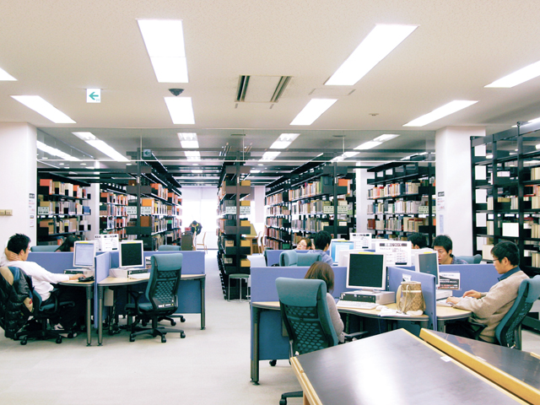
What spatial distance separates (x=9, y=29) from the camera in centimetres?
385

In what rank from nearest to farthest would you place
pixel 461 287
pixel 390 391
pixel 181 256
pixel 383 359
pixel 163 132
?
pixel 390 391, pixel 383 359, pixel 461 287, pixel 181 256, pixel 163 132

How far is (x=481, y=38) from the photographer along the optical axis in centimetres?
410

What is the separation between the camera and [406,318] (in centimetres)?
349

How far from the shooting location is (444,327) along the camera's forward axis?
3.48m

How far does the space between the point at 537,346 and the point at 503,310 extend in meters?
2.04

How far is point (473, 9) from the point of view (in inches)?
139

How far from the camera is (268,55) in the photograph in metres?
4.52

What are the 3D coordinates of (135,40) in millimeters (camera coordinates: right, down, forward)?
(-1269, -1532, 4105)

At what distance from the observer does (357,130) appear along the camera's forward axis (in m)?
8.38

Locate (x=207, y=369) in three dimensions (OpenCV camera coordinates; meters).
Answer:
(-0.63, 1.68, 4.39)

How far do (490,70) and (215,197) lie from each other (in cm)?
1704

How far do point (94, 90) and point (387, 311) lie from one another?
448cm

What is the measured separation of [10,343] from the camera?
5293 mm

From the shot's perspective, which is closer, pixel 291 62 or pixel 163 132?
pixel 291 62

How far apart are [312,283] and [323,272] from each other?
263 mm

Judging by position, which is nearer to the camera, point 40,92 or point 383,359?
point 383,359

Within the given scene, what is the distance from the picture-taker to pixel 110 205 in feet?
43.5

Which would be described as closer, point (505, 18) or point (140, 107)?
point (505, 18)

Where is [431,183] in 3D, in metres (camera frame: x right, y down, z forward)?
(3.26, -0.38, 8.80)

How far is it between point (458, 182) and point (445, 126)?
1.05 meters

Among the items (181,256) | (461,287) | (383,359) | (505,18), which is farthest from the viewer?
(181,256)

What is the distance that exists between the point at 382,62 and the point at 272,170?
884 cm
